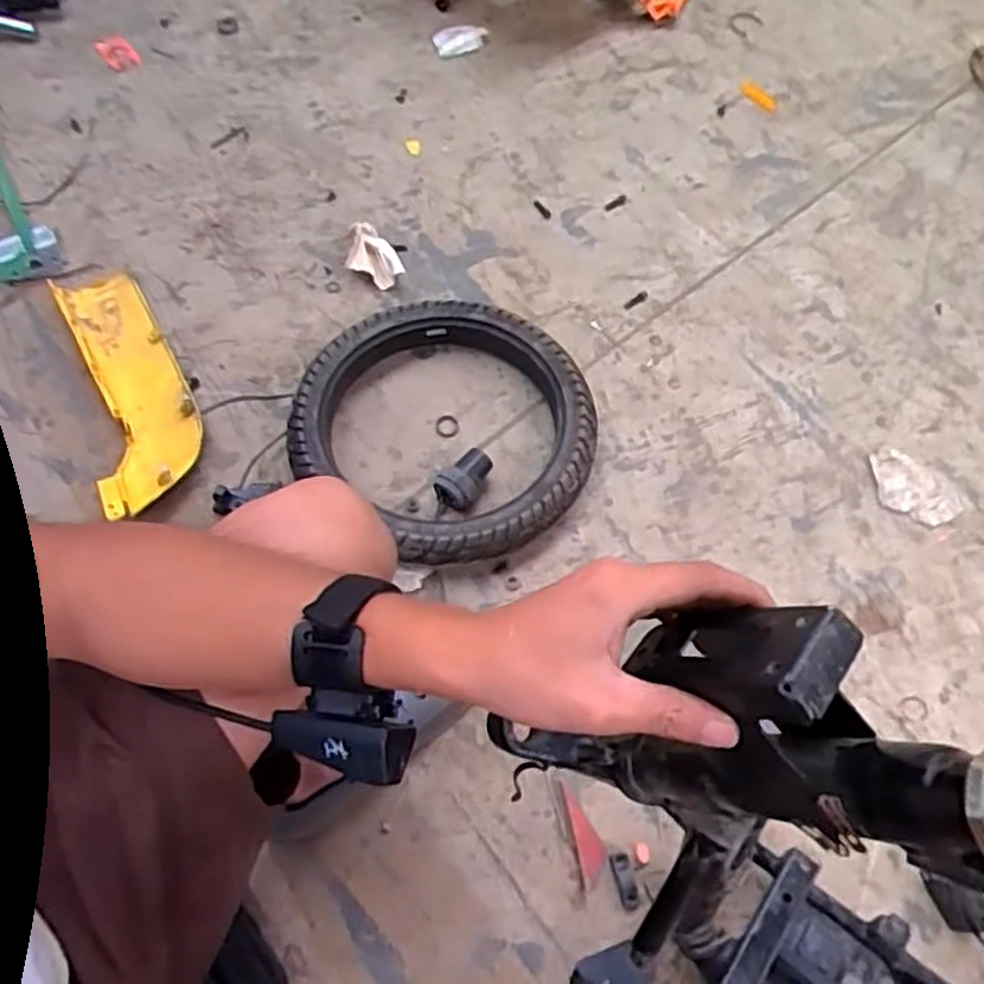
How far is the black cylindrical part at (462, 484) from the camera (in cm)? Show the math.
Edges: (438, 502), (492, 462)
Real span ≈ 8.1 cm
Apparent span = √((492 − 438)² + (502 − 462)²) = 67 px
Focal length ≈ 790 px
Depth = focal length × real span / apparent span = 790 × 8.1 / 67 = 95.5 cm
